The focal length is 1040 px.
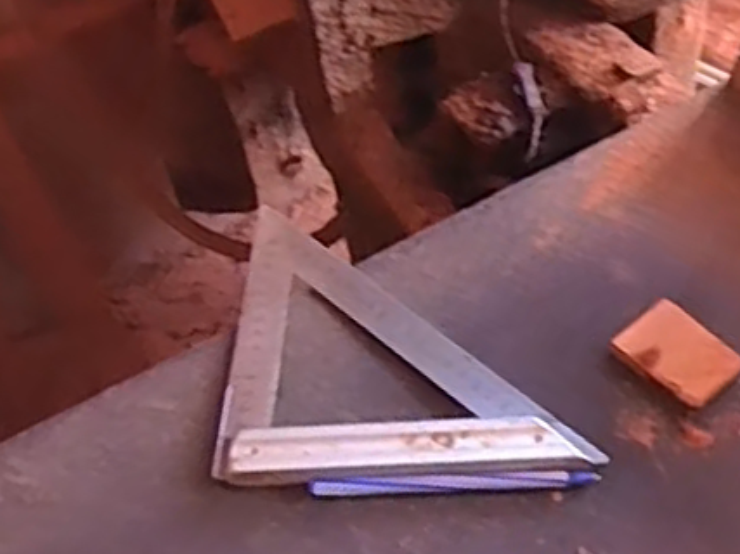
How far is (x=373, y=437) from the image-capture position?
52.5 centimetres

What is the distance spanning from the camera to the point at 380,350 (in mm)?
570

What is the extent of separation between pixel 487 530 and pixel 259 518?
111 millimetres

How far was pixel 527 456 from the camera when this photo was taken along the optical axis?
0.51m

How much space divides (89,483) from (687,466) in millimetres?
297

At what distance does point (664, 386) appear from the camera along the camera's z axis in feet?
1.75

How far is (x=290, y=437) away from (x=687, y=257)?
0.24 meters

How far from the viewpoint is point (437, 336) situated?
572 mm

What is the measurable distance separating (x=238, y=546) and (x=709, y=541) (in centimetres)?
22.2

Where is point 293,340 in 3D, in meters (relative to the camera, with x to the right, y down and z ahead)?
(-0.040, 0.033, 0.581)

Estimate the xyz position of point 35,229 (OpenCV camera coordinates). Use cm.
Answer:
(-46.2, -7.1, 150.0)

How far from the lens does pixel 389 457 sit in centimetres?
51.9

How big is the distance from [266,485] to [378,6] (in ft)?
1.36

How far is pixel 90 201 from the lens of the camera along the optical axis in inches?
60.15

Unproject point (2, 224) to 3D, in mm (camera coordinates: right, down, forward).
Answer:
(-500, -77, 1477)

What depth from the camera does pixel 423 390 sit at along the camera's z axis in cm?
55.3

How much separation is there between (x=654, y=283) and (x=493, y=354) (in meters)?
0.10

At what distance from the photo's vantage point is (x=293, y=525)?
1.706 feet
